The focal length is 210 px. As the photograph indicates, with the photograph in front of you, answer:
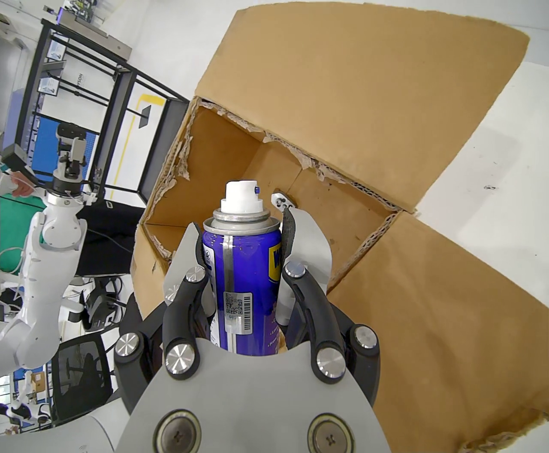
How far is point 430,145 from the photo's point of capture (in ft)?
0.375

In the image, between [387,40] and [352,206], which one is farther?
[352,206]

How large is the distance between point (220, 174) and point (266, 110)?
0.673ft

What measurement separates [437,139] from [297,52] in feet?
0.488

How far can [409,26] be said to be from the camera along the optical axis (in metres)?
0.125

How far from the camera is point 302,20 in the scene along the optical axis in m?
0.185

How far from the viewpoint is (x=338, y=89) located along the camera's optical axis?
0.154m

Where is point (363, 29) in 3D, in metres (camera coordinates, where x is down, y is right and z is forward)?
(-0.149, 0.077, 0.145)

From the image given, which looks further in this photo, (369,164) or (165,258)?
(165,258)

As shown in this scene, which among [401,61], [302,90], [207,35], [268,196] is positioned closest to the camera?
[401,61]

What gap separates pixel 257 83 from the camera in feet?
0.697

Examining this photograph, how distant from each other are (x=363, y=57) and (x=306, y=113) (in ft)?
0.187

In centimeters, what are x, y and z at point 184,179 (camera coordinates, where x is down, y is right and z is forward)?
(-7.3, -13.6, 35.0)

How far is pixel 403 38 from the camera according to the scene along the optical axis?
12.7cm

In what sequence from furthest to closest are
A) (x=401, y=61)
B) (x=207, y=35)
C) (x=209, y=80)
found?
(x=207, y=35) → (x=209, y=80) → (x=401, y=61)

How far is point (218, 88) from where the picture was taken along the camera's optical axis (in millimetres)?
255

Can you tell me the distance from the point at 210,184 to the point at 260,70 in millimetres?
217

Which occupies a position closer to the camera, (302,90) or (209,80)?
(302,90)

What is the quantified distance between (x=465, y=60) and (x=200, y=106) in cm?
28.8

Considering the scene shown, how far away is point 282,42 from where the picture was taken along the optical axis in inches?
7.77

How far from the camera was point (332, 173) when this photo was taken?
0.168 m

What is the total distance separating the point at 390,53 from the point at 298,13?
0.119 meters

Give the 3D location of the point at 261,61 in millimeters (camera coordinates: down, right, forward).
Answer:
(-173, -3, 213)
